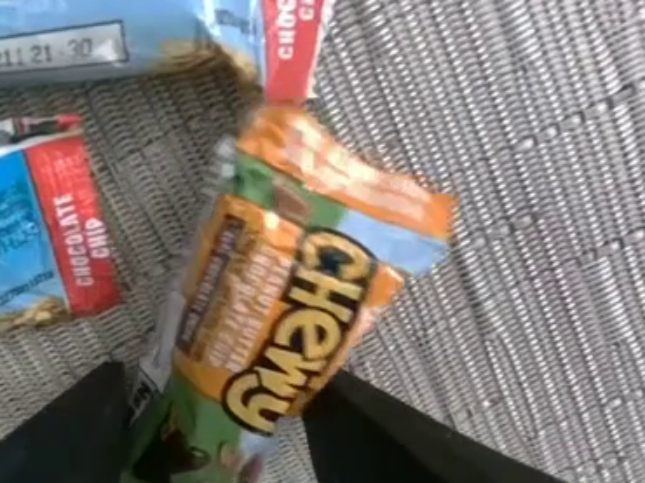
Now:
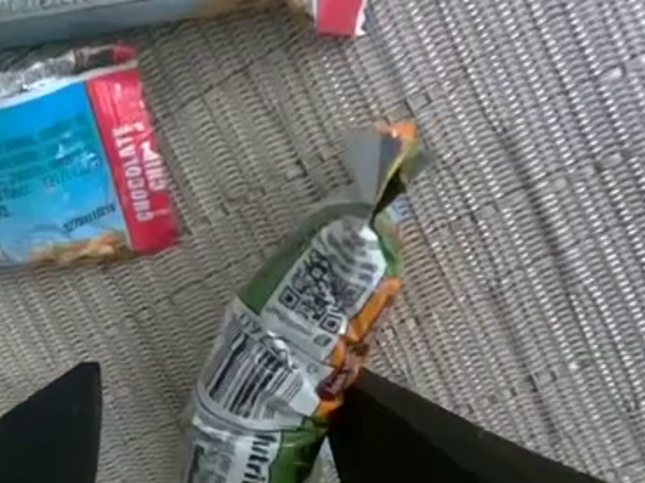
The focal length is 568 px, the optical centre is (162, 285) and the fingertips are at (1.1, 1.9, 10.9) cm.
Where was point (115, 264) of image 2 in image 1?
[53, 326]
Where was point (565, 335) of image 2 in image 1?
[480, 377]
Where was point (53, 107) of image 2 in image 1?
out of view
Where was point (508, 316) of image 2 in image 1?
[432, 362]
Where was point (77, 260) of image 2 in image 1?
[12, 328]
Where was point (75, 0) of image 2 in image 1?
[9, 63]
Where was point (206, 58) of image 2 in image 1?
[145, 111]
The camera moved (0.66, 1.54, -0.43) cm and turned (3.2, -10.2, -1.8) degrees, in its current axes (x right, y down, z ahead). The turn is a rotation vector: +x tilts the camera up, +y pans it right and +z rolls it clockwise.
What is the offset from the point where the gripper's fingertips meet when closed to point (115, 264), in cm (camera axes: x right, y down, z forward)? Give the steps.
Match in image 1: (53, 326)
Lens distortion: small
Without the rotation = (53, 326) rotated by (-3.2, 10.2, 1.8) degrees = (153, 355)
Disparity in y = 355 - 264 = 91 px
Pixels from centre = 355 - 285 = 70 px
Depth = (focal length * move down - pixels from centre * move ahead) / disparity = (568 * 1.54 - 70 * (-0.43)) / 91 = (874.72 - (-30.1)) / 91 = 904.82 / 91 = 9.9 cm
Right of the camera = (x - centre x) * depth / focal length = (115 - 162) * 9.9 / 568 = -0.8 cm
Down from the camera = (y - centre y) * depth / focal length = (264 - 285) * 9.9 / 568 = -0.4 cm
Offset = (right, down, depth) - fingertips = (-0.8, -0.4, 9.9) - (1.1, 1.9, 10.9) = (-1.9, -2.3, -1.0) cm
If I closed now, would that point be between the fingertips? no
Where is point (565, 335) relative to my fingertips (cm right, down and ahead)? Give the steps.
Match in image 1: (480, 377)
Lens distortion: small
Without the rotation = (480, 377) rotated by (-3.2, 10.2, 1.8) degrees = (630, 437)
Disparity in y = 437 - 335 = 102 px
Pixels from centre = 437 - 285 = 152 px
Depth = (focal length * move down - pixels from centre * move ahead) / disparity = (568 * 1.54 - 152 * (-0.43)) / 102 = (874.72 - (-65.36)) / 102 = 940.08 / 102 = 9.2 cm
Right of the camera = (x - centre x) * depth / focal length = (565 - 162) * 9.2 / 568 = 6.5 cm
Down from the camera = (y - centre y) * depth / focal length = (335 - 285) * 9.2 / 568 = 0.8 cm
Offset = (right, down, depth) - fingertips = (6.5, 0.8, 9.2) - (1.1, 1.9, 10.9) = (5.4, -1.1, -1.7) cm
If I closed now, would that point be between the fingertips? no
